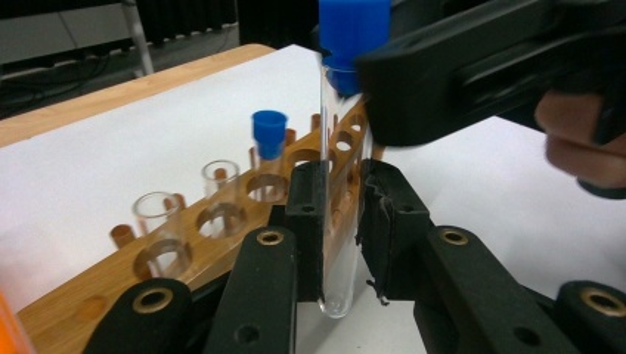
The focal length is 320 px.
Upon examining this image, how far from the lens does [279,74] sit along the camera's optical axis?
0.470m

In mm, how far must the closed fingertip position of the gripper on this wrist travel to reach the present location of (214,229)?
65

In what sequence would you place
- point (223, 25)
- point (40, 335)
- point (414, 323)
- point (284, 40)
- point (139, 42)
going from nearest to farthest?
point (40, 335), point (414, 323), point (284, 40), point (139, 42), point (223, 25)

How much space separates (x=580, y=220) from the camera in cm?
28.5

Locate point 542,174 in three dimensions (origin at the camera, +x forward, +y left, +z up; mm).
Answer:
(332, -241, 2)

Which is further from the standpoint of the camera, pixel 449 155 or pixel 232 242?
pixel 449 155

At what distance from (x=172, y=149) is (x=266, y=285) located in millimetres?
297

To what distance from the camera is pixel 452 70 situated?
0.067 m

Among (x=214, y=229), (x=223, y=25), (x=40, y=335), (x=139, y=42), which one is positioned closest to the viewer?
(x=40, y=335)

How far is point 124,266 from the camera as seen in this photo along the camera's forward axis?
0.125m

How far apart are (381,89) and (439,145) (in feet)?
1.046

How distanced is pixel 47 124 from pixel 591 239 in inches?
22.15

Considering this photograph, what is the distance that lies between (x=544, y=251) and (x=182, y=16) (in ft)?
7.847

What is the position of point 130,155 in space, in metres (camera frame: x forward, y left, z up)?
(0.309, 0.176, 0.021)

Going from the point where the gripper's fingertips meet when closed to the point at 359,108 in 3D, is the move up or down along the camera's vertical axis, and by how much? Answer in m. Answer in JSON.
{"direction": "up", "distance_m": 0.021}

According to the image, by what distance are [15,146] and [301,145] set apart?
0.301 meters

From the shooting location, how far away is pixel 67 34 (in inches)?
52.83

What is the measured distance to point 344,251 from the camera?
3.58 inches

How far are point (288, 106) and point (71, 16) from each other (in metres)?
1.463

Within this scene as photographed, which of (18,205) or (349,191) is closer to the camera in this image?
(349,191)

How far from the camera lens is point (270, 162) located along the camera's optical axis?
156mm

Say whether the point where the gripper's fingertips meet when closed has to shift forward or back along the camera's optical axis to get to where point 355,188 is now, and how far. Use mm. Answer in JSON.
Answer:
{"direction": "back", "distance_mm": 34}

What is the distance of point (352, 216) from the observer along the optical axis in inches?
3.31

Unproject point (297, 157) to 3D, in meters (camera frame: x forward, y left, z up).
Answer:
(0.191, 0.008, 0.012)

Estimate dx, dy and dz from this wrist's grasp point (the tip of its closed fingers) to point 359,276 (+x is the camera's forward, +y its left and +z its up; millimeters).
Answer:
(114, -23, -64)

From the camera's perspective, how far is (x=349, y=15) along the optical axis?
2.28 inches
